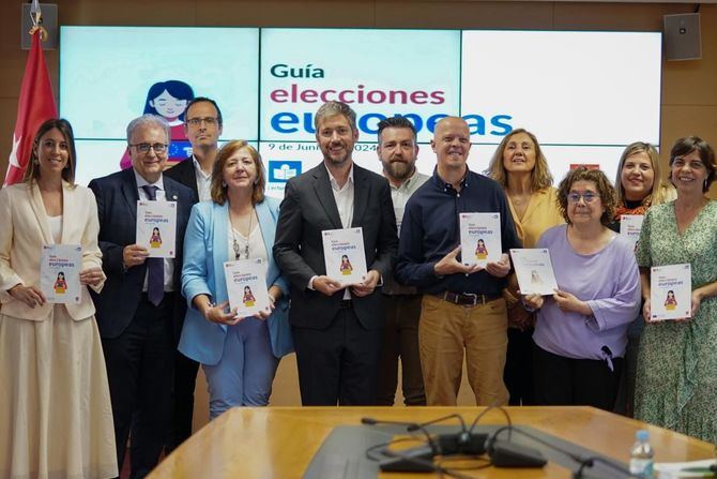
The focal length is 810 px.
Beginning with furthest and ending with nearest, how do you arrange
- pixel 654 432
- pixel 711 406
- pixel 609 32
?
pixel 609 32, pixel 711 406, pixel 654 432

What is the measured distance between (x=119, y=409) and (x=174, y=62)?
3.24m

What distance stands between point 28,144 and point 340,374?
2890mm

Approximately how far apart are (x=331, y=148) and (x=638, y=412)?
201 centimetres

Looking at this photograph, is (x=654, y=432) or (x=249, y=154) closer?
(x=654, y=432)

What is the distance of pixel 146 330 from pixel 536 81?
3844mm

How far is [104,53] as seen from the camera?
21.1 ft

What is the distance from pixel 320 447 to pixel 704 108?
5540 mm

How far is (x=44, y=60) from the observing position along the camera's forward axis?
586 cm

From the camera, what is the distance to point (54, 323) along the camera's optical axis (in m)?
3.89

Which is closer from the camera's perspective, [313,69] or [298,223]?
[298,223]

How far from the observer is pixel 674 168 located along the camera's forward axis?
3953mm

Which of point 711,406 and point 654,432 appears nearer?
point 654,432

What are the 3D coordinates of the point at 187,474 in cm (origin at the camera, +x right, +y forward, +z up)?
(-41, 194, -56)

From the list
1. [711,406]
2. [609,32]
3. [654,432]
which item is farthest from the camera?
[609,32]

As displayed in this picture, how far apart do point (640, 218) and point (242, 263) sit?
2076 mm

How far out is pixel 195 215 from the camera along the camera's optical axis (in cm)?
407

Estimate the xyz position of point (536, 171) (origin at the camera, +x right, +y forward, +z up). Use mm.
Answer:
(986, 4484, 373)

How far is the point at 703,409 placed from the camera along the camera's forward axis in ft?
12.6

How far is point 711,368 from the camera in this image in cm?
384

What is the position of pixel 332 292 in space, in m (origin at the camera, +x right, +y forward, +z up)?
(-0.12, 3.81, -0.25)

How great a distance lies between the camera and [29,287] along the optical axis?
3744mm

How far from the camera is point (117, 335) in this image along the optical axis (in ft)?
13.2
